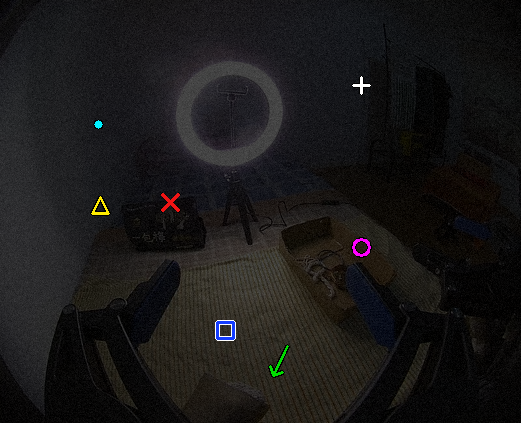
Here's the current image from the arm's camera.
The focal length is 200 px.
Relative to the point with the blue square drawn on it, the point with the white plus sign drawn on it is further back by 1414 millimeters.
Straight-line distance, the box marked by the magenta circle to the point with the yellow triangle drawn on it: 898 millimeters.
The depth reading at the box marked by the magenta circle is 440 millimeters.
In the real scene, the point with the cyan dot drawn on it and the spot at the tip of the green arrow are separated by 988 millimeters, point to point.
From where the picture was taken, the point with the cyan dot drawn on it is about 578 millimeters away.
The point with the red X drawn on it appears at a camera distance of 490 millimeters.
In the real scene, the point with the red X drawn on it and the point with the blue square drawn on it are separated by 341 millimeters, point to point.
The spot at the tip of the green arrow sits 240 millimeters from the camera.
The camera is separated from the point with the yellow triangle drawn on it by 603 millimeters.
